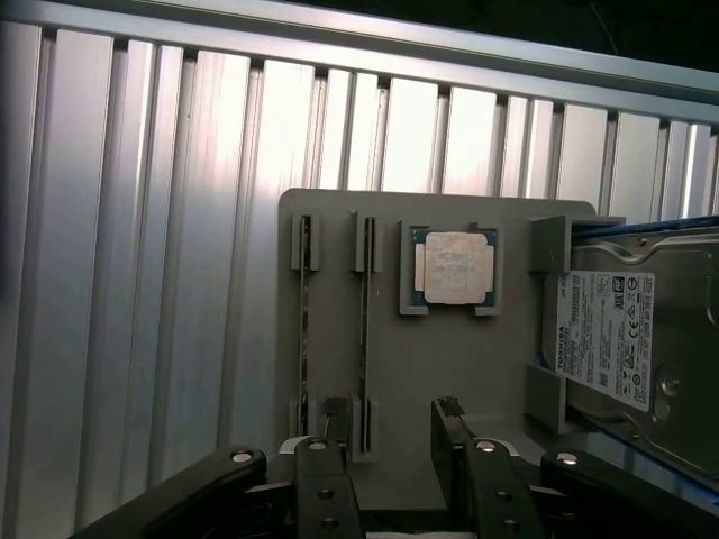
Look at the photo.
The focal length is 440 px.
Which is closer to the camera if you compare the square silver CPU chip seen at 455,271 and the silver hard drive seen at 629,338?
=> The silver hard drive
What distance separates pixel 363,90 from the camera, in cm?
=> 28 centimetres
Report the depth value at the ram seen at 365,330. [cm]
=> 27 centimetres
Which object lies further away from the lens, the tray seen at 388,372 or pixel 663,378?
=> The tray seen at 388,372
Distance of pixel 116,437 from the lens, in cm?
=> 27 centimetres
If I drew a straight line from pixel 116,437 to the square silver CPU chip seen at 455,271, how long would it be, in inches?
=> 9 inches
